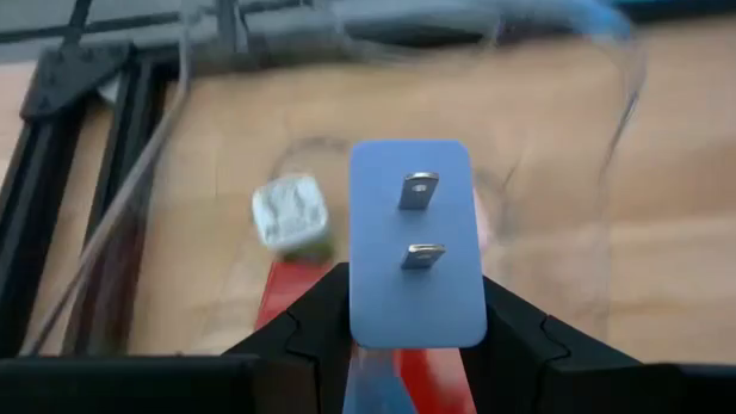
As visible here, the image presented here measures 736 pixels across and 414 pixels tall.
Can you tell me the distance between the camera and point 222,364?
35mm

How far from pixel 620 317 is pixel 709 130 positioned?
0.15m

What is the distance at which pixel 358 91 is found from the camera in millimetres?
268

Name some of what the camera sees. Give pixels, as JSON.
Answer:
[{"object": "red block", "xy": [294, 297]}, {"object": "lavender-blue block", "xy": [413, 239]}]

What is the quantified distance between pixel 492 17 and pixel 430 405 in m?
0.25

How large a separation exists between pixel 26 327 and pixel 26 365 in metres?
0.23

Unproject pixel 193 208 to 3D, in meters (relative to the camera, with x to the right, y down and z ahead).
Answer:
(-0.105, 0.001, 0.232)

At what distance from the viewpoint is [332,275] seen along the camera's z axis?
3.81 inches

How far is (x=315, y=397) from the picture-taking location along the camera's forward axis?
6.1 centimetres

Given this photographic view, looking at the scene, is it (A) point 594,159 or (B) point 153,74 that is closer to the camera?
(A) point 594,159

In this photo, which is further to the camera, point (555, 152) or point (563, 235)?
point (555, 152)

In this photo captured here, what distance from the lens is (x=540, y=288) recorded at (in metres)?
0.20

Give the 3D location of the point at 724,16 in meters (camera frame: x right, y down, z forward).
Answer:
(0.262, -0.141, 0.286)

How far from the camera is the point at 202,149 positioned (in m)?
0.25

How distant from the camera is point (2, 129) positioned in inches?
10.30

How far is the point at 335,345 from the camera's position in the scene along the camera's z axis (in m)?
0.07

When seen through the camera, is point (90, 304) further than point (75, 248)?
No

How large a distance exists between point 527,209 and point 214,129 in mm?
206
